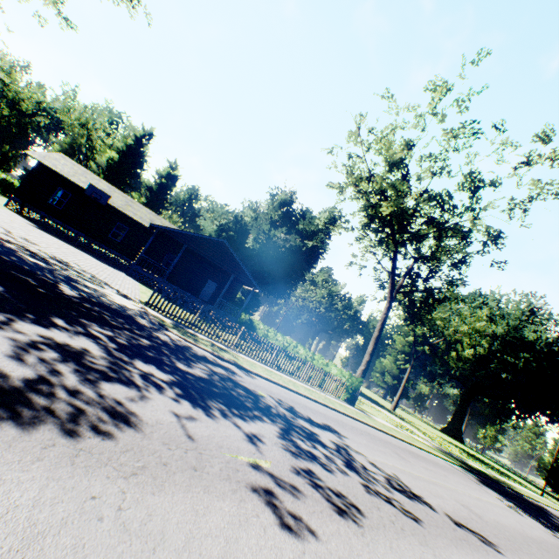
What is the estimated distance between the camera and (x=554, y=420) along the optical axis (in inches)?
2212

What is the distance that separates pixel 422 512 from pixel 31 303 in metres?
9.74

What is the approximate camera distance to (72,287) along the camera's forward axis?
8.87 meters

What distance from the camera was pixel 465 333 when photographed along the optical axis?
43.2m

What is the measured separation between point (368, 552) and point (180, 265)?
27.7 m

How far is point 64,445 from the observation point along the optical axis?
277cm

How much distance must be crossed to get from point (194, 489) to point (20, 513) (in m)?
1.64

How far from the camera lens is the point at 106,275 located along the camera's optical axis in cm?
1602

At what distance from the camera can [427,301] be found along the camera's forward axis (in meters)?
22.4

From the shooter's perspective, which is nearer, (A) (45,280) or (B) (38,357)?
(B) (38,357)

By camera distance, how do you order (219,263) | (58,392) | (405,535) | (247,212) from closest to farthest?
(58,392) < (405,535) < (219,263) < (247,212)

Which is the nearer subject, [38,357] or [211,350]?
[38,357]

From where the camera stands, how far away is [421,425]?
148ft

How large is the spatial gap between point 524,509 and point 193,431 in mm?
22174

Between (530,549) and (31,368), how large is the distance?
13621 mm

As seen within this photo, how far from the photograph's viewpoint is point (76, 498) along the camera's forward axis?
2.33 m

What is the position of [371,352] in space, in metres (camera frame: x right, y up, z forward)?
(7.26, -5.74, 22.02)

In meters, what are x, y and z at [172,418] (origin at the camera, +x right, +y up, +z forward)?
(-1.69, -2.20, 4.41)

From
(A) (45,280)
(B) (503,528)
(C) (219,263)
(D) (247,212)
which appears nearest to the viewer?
(A) (45,280)

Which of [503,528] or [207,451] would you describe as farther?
[503,528]

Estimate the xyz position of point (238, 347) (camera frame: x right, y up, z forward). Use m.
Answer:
(-2.21, -3.60, 14.87)

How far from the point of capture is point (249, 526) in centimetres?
309

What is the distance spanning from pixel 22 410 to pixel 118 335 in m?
4.09
